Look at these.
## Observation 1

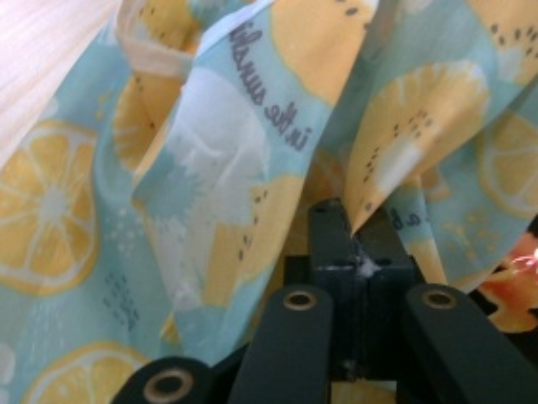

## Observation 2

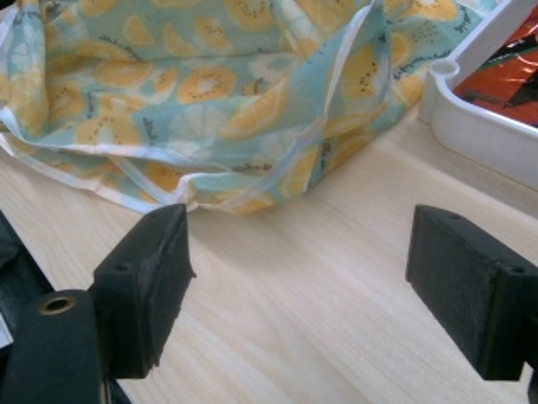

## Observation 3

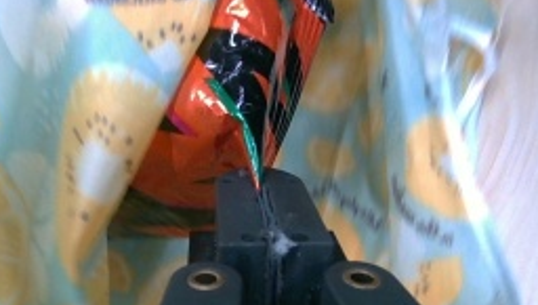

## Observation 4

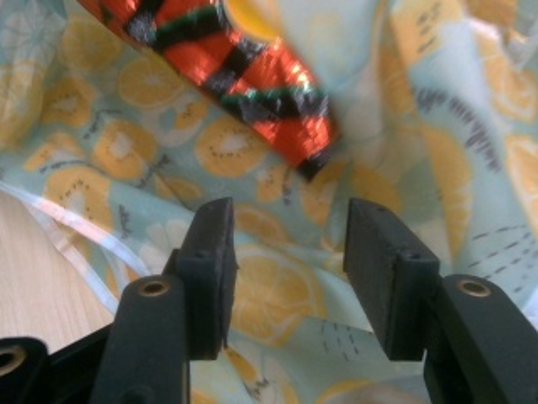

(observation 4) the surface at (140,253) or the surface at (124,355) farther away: the surface at (140,253)
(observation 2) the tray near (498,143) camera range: 193 mm
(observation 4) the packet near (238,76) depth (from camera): 158 mm
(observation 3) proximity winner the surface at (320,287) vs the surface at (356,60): the surface at (320,287)
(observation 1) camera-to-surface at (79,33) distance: 190 mm
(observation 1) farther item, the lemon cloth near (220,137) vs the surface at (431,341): the lemon cloth near (220,137)
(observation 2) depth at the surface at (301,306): 181 mm
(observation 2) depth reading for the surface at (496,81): 208 mm
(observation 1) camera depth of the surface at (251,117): 98 mm
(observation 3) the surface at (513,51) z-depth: 266 mm
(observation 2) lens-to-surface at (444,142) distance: 220 mm
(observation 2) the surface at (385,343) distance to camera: 167 mm
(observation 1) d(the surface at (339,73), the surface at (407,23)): 21 mm
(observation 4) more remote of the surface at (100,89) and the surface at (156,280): the surface at (100,89)
